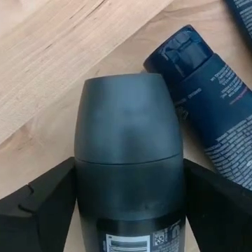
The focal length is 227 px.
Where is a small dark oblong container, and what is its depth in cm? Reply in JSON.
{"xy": [128, 157], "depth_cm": 7.8}
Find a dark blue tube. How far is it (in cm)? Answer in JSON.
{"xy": [239, 133], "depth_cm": 9.6}
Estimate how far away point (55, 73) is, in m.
0.115
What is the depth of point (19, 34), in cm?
11.7
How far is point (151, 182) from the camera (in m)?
0.078
